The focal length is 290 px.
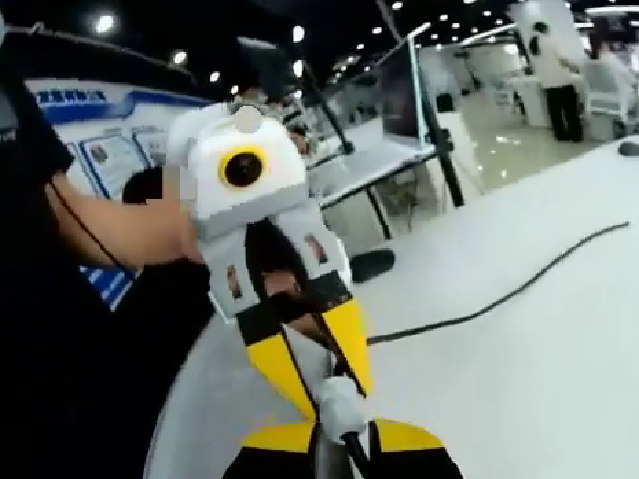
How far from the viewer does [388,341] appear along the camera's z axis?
37.4cm

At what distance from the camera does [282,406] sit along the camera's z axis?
300mm

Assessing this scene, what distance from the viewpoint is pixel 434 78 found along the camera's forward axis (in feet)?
14.97

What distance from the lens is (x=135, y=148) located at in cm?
181.5

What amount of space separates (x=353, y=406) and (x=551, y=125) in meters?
4.18

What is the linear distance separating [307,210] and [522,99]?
435.4cm

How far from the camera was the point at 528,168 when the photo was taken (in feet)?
7.43

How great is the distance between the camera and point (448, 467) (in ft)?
0.18

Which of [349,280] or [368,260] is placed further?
[368,260]

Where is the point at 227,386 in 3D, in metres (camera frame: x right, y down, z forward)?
(-0.107, 0.163, 0.287)

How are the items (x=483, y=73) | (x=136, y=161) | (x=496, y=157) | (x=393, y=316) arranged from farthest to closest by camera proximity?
(x=483, y=73)
(x=496, y=157)
(x=136, y=161)
(x=393, y=316)

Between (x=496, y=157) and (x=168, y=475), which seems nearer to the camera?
(x=168, y=475)

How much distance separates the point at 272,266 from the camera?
21.3 cm

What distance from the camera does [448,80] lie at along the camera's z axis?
453.2cm

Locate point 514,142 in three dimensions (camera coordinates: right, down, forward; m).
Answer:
(2.450, -1.359, 2.985)

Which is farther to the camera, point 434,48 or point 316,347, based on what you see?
point 434,48

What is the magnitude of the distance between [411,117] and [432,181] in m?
1.57

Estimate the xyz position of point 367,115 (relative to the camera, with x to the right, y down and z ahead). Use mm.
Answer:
(822, -2235, 4832)

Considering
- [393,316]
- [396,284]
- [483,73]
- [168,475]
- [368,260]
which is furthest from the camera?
[483,73]

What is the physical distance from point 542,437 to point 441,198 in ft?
6.68

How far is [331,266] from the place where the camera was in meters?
0.17

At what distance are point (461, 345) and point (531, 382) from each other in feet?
0.34

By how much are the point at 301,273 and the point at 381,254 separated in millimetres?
393
